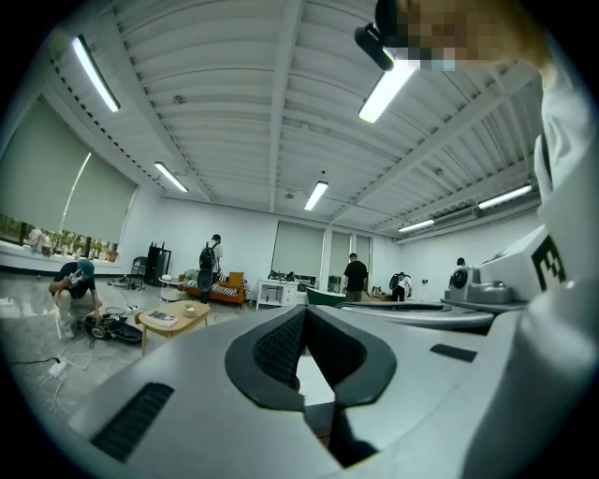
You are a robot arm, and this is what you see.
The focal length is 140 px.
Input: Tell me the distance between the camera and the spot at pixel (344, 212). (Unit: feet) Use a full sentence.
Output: Along the camera's viewing axis, the spot at pixel (344, 212) is 12.0 feet out.
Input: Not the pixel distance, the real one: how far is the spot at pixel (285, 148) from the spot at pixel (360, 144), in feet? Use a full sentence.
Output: The spot at pixel (285, 148) and the spot at pixel (360, 144) are 3.7 feet apart.
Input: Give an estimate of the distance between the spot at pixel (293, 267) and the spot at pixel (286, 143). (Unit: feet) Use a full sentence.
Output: The actual distance between the spot at pixel (293, 267) and the spot at pixel (286, 143) is close to 10.7 feet.
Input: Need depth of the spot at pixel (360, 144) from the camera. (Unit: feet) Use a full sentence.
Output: The camera sees the spot at pixel (360, 144) at a depth of 5.6 feet.
